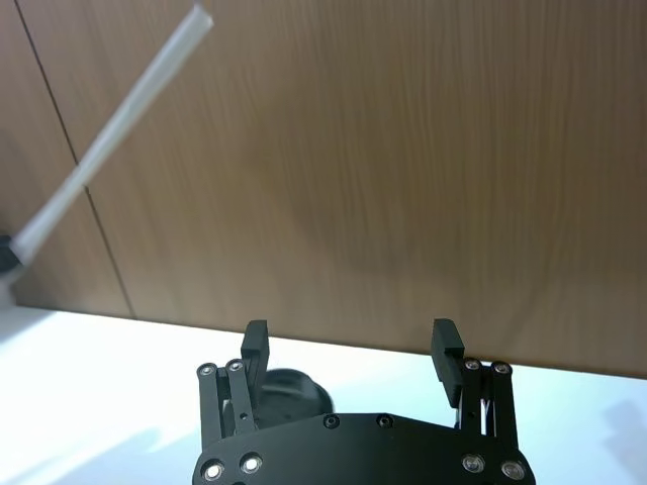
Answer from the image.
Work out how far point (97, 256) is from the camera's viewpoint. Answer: 66.5 centimetres
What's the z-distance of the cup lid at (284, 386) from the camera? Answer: 30.2 centimetres
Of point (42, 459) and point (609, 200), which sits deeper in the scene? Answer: point (42, 459)
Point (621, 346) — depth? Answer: 38.2 centimetres
